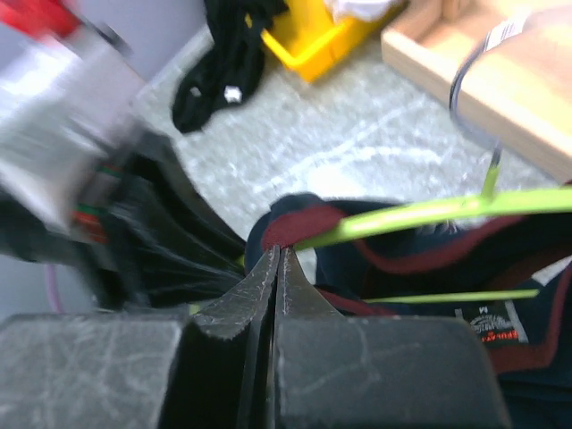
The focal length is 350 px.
Taking depth into account, the surface at (328,23) and the surface at (408,214) are 49.2 cm apart.
Of the two, the surface at (424,43) and the surface at (408,214), the farther is the surface at (424,43).
The depth of the surface at (328,23) is 54.9 cm.
Comparing how far the surface at (311,268) and the surface at (167,253) are from the camera, the farther is the surface at (311,268).
The surface at (141,18) is at a depth of 59.1 cm.
The camera sees the surface at (197,130) at a depth of 56.7 cm.
